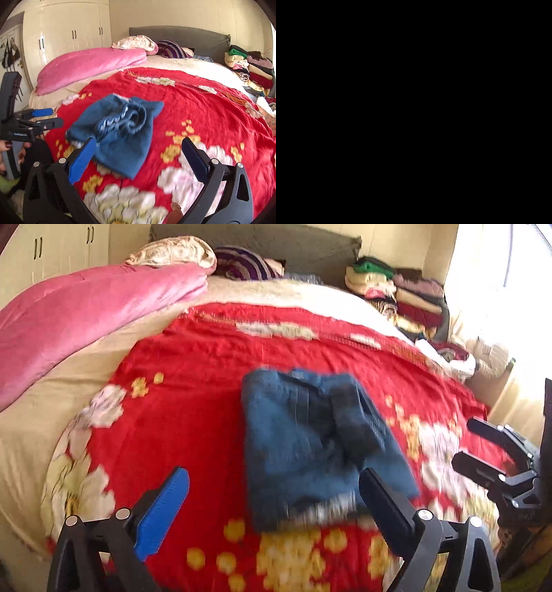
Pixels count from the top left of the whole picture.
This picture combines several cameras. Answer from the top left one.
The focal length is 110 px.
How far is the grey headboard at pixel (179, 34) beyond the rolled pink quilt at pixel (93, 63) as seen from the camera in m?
0.801 m
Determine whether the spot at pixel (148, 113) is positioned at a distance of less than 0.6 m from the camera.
Yes
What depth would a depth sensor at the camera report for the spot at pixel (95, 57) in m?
0.727 m
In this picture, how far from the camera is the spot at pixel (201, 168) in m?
0.062 m
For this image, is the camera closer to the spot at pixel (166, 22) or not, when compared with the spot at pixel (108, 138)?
No
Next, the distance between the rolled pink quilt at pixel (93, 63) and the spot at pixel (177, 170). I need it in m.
0.823 m
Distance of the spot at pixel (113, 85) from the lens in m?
0.461 m
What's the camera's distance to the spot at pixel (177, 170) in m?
0.167 m
